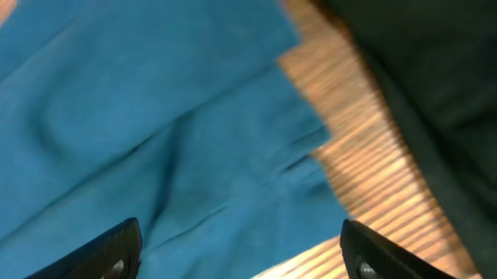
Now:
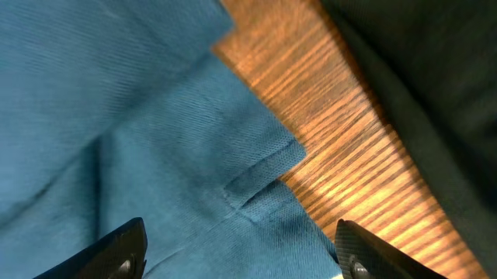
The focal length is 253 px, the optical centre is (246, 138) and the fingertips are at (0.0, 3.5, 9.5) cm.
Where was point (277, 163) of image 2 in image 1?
[310, 142]
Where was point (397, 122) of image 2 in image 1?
[398, 119]
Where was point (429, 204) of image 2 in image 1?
[420, 185]
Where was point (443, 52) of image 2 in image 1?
[429, 74]
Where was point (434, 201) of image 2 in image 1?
[423, 183]
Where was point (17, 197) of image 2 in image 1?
[114, 151]
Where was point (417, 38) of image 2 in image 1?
[412, 63]
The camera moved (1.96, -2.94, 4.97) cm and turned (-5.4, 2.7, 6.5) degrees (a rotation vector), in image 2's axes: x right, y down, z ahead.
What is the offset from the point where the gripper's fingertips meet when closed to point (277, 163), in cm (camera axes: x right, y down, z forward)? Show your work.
In image 1: (310, 142)
Lens distortion: small
Corrected for the turn = (310, 142) rotated by (5.4, -2.7, -6.5) degrees = (296, 112)
Parallax in y = 112 - 163 = -51 px
Pixels from centre = 112 - 138 = -26 px
Depth = (focal length * move down - pixels from centre * move ahead) / parallax = (253 * (-2.94) - (-26) * 4.97) / (-51) = (-743.82 - (-129.22)) / (-51) = -614.6 / (-51) = 12.1 cm
Right of the camera = (x - centre x) * depth / focal length = (277 - 246) * 12.1 / 253 = 1.5 cm
Down from the camera = (y - centre y) * depth / focal length = (163 - 138) * 12.1 / 253 = 1.2 cm
From the fingertips = (right, down, depth) - fingertips = (1.5, 1.2, 12.1) - (0.0, 3.5, 9.5) = (1.5, -2.3, 2.6) cm
If I closed now, would that point be between the fingertips? no
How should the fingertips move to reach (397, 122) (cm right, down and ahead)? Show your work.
In image 1: (398, 119)
Lens distortion: small
Corrected for the turn = (398, 119) rotated by (5.4, -2.7, -6.5) degrees = (380, 79)
Parallax in y = 79 - 122 = -43 px
Pixels from centre = 79 - 138 = -59 px
Depth = (focal length * move down - pixels from centre * move ahead) / parallax = (253 * (-2.94) - (-59) * 4.97) / (-43) = (-743.82 - (-293.23)) / (-43) = -450.59 / (-43) = 10.5 cm
Right of the camera = (x - centre x) * depth / focal length = (397 - 246) * 10.5 / 253 = 6.3 cm
Down from the camera = (y - centre y) * depth / focal length = (122 - 138) * 10.5 / 253 = -0.7 cm
From the fingertips = (right, down, depth) - fingertips = (6.3, -0.7, 10.5) - (0.0, 3.5, 9.5) = (6.3, -4.2, 1.0) cm
If I closed now, would that point be between the fingertips? no
